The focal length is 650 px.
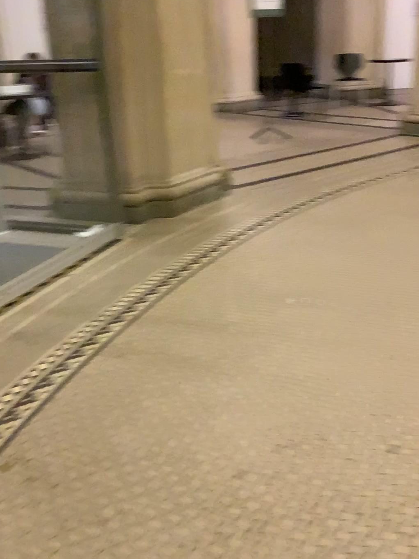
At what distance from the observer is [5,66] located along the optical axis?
4.38m

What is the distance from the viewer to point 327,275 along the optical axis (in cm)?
358

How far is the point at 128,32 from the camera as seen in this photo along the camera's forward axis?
4.53 metres

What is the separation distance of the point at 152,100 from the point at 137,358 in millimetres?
2606

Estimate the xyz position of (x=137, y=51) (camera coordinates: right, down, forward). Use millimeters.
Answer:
(-518, -1637, 4618)

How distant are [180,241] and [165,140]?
108cm

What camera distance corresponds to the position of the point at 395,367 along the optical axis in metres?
2.63

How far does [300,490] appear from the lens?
6.51 feet

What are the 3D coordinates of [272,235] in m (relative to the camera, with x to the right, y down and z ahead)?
(0.41, -0.29, 4.27)

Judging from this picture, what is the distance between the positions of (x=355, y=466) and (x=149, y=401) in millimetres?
808

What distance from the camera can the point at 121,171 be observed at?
15.7 feet

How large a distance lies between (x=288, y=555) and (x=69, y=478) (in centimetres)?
74

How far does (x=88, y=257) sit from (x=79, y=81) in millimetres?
1409

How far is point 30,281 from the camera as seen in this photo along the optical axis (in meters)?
3.60

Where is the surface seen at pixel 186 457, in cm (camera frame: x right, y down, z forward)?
(-7, 58, 216)

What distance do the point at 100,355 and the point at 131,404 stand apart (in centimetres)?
44

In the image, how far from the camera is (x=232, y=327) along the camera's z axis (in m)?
3.04

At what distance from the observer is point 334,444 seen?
2.18 metres
